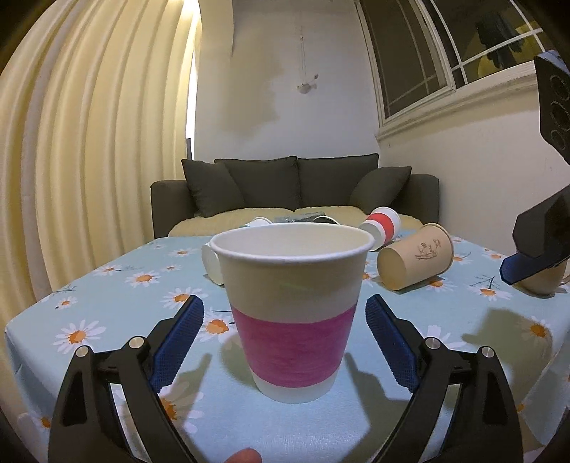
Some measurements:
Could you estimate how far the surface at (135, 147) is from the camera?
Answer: 89.4 centimeters from the camera.
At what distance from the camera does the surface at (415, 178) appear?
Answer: 90.7 centimeters or so.
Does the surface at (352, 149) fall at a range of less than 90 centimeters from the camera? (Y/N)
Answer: N
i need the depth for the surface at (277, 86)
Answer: About 135.4 centimeters from the camera.
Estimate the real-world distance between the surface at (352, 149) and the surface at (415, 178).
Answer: Around 66.8 centimeters, point to point.
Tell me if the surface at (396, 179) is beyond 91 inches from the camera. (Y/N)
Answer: N
